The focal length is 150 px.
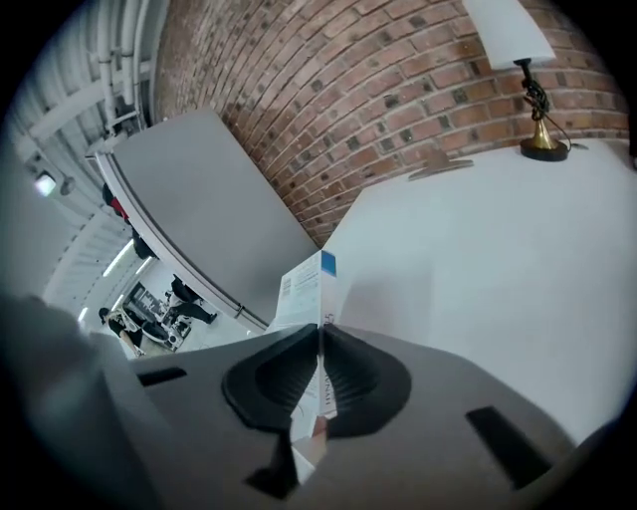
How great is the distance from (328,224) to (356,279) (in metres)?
0.58

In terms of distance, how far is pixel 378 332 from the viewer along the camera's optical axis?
15.7 cm

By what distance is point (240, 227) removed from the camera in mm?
561

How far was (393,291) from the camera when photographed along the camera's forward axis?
0.605ft

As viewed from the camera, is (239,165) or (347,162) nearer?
(347,162)

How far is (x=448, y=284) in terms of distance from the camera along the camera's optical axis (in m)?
0.14

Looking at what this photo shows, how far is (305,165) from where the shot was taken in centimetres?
59.4

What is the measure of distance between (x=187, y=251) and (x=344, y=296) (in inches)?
21.04

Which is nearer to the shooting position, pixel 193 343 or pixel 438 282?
pixel 438 282

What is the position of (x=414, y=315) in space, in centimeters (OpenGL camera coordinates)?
(10.7, -7.4, -14.5)

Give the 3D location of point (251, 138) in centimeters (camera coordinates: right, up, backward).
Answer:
(-34.0, 54.7, -59.5)

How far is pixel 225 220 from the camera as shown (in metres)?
0.52

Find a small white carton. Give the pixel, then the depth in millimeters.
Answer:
[304,287], 142 millimeters

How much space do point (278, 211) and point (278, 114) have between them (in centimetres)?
42.8

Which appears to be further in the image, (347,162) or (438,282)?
(347,162)

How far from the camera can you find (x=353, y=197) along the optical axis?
600 millimetres

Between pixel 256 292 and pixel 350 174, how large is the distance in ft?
1.98

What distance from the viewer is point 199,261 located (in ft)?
1.45
